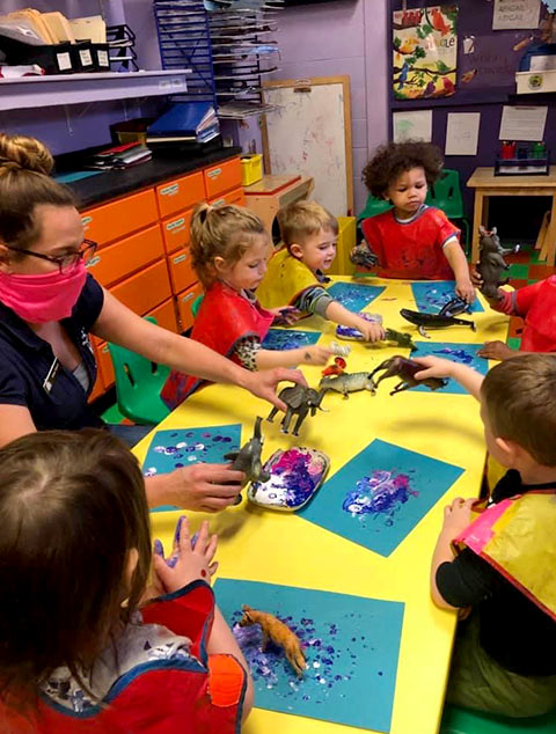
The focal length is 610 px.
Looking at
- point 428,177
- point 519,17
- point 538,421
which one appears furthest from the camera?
point 519,17

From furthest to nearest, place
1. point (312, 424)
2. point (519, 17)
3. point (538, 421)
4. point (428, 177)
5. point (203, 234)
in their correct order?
point (519, 17), point (428, 177), point (203, 234), point (312, 424), point (538, 421)

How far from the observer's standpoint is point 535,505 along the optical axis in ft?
2.83

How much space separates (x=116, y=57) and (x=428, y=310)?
2466 millimetres

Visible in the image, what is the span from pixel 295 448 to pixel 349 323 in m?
0.64

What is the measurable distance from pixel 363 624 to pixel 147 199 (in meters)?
2.60

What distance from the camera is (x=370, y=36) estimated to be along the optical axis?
14.2 feet

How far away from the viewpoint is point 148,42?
3.96 metres

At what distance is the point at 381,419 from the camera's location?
4.46ft

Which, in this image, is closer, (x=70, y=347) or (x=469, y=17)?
(x=70, y=347)

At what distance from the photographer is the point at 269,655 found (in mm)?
829

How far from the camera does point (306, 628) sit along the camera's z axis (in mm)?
853

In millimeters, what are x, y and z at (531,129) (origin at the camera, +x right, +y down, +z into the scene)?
(1787, -1681, 4312)

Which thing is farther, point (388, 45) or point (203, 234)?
point (388, 45)

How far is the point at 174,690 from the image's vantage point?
0.61 meters

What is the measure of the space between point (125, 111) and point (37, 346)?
2.99 meters

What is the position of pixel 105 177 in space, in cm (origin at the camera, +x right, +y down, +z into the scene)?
(-85, -94, 302)

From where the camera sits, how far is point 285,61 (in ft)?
15.1

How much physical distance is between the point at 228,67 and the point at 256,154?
1.94 ft

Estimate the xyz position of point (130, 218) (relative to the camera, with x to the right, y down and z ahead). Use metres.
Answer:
(-0.71, -0.71, 2.92)

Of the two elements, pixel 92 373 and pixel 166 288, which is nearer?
pixel 92 373

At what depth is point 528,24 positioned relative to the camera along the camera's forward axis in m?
4.02

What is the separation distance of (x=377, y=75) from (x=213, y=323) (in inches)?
139
